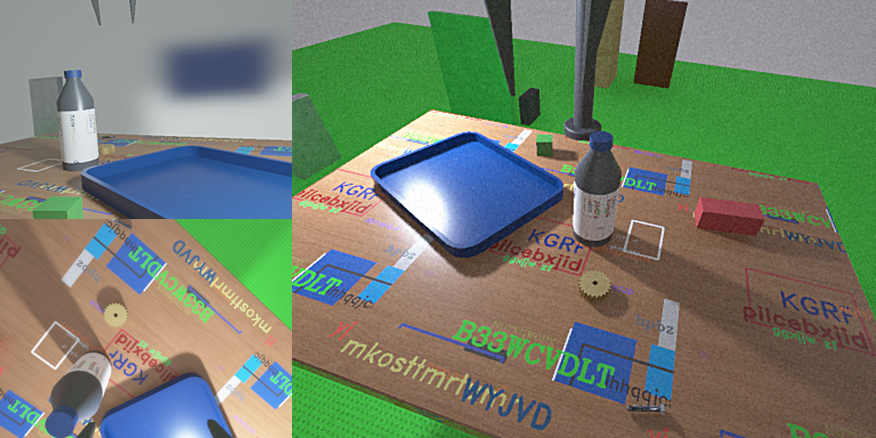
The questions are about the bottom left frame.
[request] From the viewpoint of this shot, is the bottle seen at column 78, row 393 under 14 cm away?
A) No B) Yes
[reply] A
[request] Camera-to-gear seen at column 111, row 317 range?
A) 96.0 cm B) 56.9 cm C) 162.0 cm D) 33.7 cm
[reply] D
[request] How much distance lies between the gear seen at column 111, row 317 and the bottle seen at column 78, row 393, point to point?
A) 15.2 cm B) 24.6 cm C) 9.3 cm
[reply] A
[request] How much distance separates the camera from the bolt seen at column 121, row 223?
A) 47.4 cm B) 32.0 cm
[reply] B
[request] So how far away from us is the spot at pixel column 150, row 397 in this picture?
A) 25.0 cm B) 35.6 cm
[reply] B
